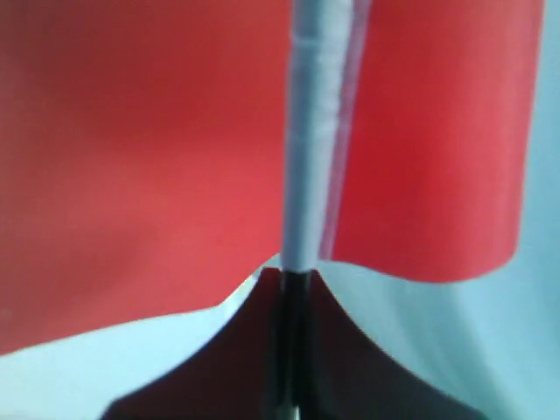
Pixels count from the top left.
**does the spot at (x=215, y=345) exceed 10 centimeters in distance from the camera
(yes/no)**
no

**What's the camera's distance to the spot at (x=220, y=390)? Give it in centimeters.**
6.0 centimeters

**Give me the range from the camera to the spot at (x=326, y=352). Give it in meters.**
0.076 meters

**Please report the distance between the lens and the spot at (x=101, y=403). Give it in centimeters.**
29.9 centimeters

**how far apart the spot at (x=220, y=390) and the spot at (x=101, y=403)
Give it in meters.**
0.289 meters

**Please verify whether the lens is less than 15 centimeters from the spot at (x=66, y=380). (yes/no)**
no

